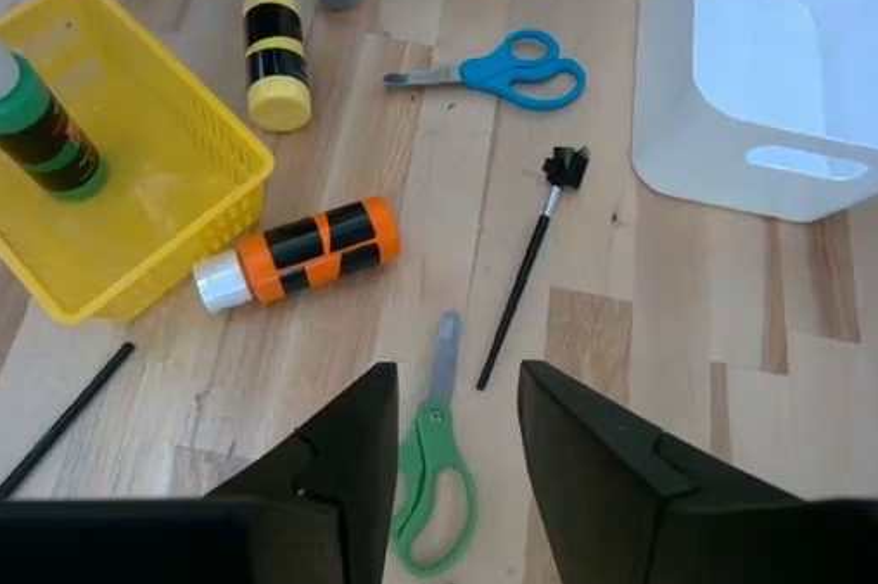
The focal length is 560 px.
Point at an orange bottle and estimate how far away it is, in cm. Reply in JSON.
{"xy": [305, 253], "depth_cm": 26.5}
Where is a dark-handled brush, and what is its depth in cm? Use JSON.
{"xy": [567, 166], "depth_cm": 32.4}
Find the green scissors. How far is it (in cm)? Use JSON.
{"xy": [429, 448], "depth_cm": 27.0}
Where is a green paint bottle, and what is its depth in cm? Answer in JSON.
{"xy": [2, 97], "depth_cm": 22.6}
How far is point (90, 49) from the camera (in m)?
0.300
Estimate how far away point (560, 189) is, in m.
0.322
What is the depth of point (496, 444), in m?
0.274
